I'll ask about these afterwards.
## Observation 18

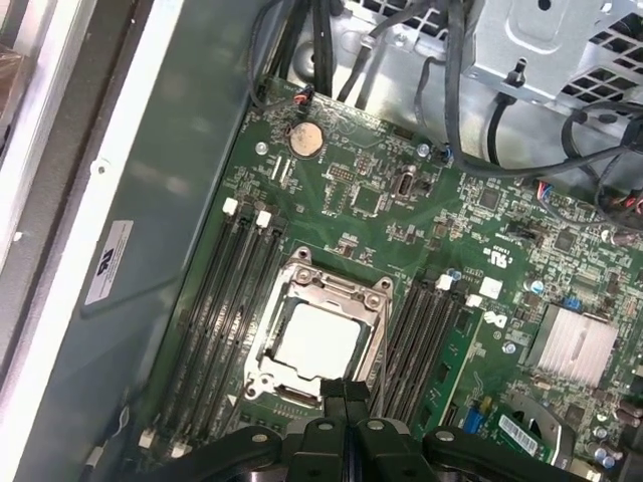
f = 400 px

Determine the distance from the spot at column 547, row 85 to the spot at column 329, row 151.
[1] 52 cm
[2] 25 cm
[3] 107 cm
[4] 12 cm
[4] 12 cm
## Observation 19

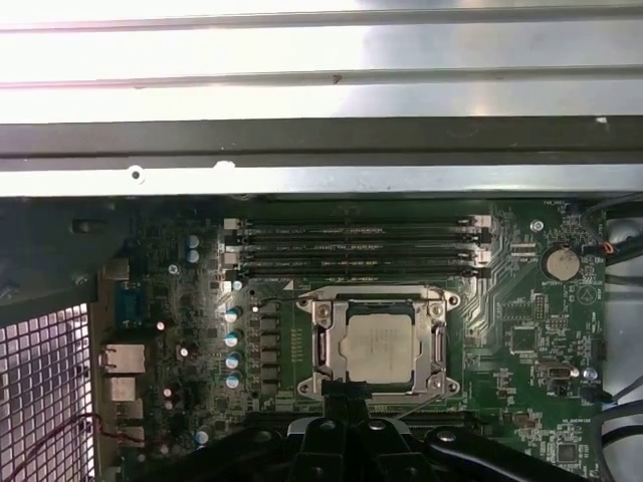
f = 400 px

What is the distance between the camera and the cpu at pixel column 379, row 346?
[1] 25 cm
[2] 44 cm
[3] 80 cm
[1] 25 cm
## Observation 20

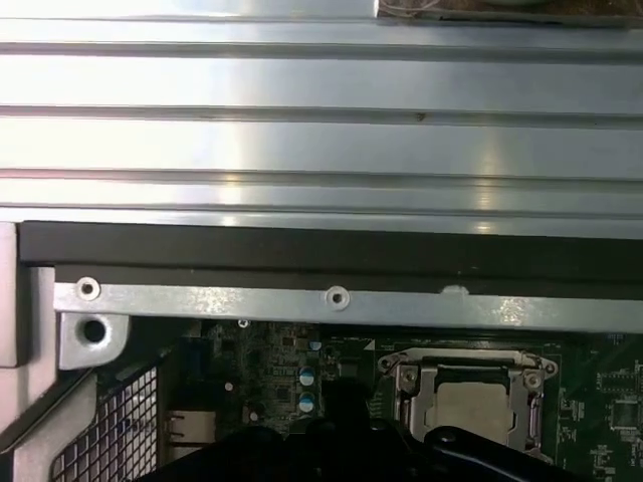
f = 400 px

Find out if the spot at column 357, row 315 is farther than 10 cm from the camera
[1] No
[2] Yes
[1] No
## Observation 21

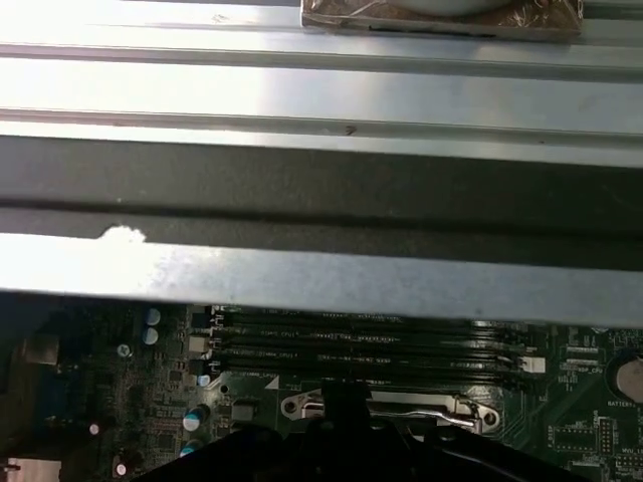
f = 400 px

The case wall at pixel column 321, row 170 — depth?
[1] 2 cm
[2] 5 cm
[2] 5 cm
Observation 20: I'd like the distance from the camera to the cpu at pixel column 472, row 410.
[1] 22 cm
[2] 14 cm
[1] 22 cm
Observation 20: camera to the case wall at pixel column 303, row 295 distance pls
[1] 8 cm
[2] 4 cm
[1] 8 cm
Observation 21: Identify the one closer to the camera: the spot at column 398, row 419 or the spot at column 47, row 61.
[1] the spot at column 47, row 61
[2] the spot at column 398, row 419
[2] the spot at column 398, row 419
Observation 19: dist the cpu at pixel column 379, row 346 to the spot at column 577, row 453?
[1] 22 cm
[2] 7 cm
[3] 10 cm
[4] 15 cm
[4] 15 cm
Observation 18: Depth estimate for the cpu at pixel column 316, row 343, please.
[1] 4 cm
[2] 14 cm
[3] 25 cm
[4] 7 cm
[3] 25 cm
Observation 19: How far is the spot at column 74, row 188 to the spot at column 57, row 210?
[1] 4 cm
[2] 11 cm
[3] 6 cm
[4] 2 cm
[3] 6 cm
